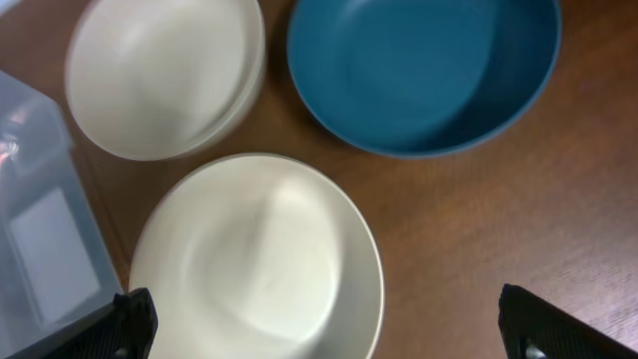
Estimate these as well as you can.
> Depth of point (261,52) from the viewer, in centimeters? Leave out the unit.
29.3
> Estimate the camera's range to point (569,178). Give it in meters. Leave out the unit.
0.264
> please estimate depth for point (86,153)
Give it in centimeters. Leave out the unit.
37.1
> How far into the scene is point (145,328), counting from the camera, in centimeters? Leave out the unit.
9.2
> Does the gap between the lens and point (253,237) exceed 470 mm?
nope
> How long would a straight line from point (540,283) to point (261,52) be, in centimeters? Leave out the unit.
28.9
